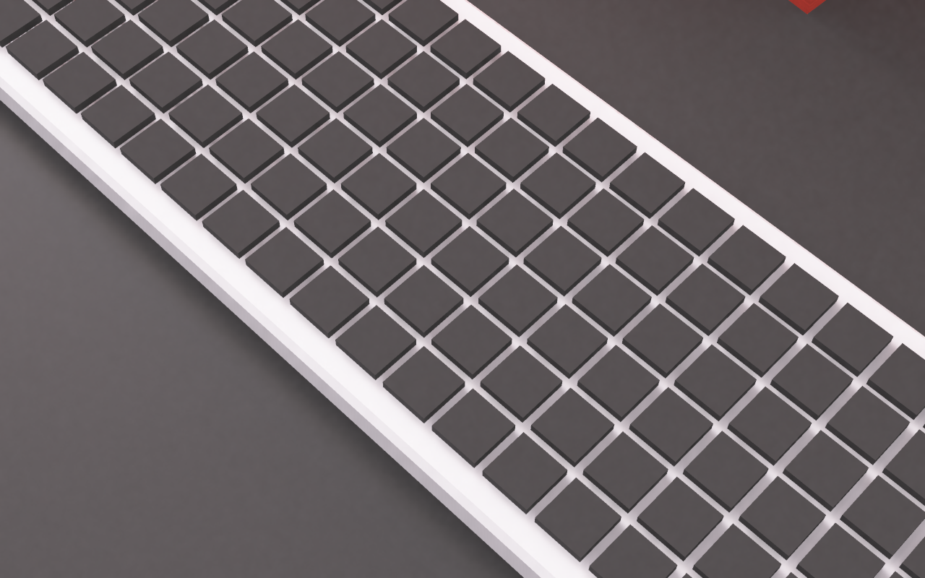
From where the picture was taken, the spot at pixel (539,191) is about 44.0 cm away.
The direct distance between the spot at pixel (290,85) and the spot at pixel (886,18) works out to 20.3 cm.
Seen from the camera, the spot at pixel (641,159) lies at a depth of 44.6 cm.
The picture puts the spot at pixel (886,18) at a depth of 50.0 cm.
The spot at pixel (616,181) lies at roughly 44.2 cm from the camera.
